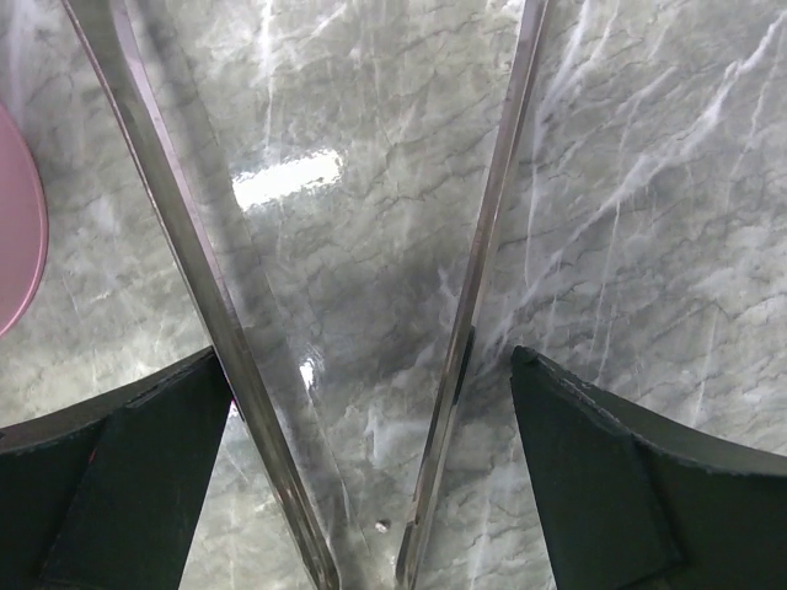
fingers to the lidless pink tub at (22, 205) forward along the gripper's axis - 26 mm
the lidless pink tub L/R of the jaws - left
